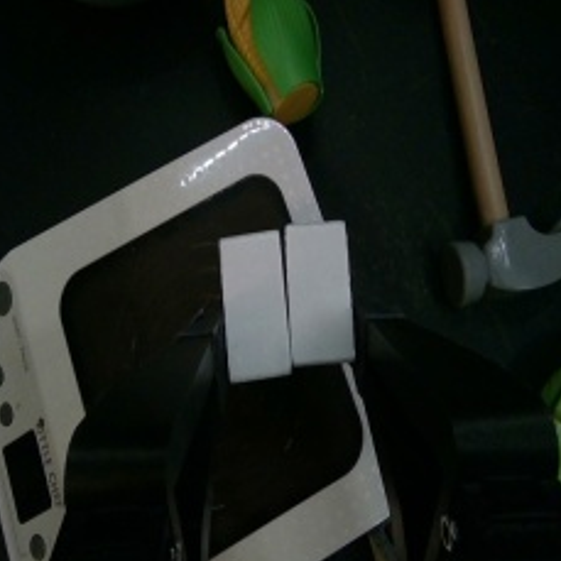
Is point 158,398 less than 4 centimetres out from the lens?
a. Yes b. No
b
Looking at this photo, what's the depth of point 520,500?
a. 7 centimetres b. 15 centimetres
a
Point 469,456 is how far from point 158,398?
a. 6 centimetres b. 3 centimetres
a
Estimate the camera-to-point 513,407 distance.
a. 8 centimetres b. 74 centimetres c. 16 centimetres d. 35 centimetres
a
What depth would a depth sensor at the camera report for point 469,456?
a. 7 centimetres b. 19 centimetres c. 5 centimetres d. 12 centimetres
a
